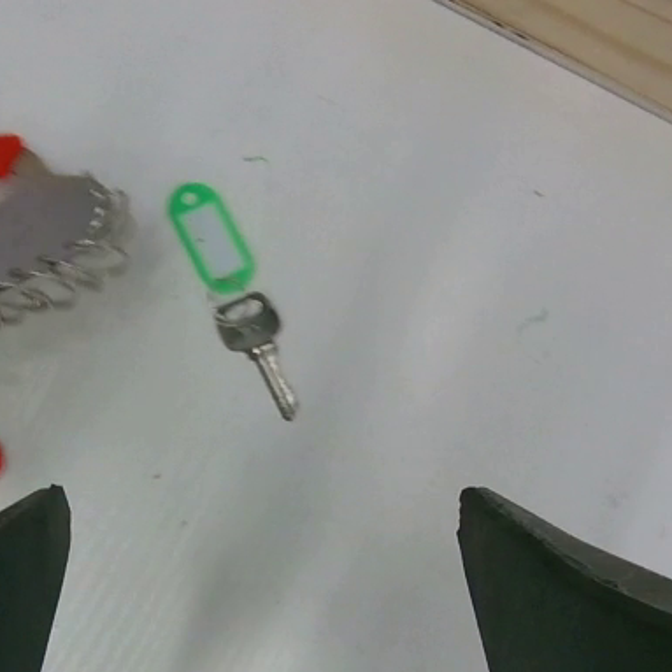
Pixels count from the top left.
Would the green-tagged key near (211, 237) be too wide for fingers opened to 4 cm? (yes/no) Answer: no
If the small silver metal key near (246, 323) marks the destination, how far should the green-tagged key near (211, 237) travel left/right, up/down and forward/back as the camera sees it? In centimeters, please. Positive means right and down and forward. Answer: (+1.4, +3.5, -0.3)
